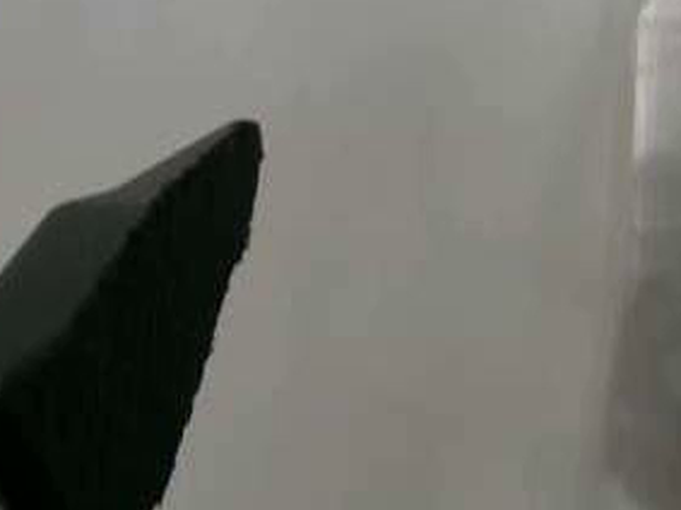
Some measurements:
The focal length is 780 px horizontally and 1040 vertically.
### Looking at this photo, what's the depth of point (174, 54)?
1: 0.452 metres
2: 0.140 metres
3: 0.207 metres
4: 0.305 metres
1

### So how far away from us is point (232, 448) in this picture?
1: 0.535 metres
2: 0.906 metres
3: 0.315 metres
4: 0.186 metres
1

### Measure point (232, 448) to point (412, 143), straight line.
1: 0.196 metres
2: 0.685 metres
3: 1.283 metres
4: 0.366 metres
1

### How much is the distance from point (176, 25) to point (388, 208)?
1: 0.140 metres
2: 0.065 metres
1

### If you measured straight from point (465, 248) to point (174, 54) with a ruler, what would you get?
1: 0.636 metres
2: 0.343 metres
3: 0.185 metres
3

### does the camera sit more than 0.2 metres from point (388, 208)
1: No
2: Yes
2

